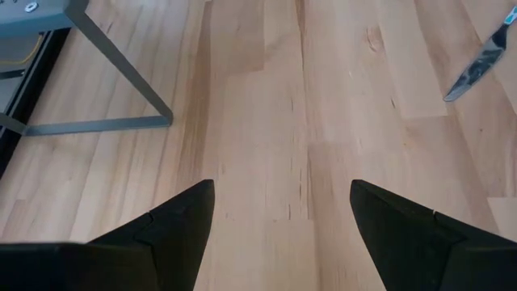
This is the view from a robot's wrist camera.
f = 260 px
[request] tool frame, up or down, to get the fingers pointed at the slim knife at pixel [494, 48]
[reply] You'd move up.
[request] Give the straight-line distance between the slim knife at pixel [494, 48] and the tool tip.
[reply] It measures 30.0 centimeters.
